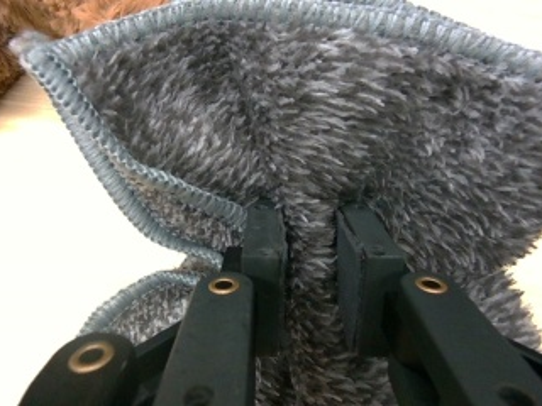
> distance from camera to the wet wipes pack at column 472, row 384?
no wet wipes pack in view
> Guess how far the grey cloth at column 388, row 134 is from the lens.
approximately 9.1 cm
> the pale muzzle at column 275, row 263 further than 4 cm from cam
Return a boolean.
not in this picture
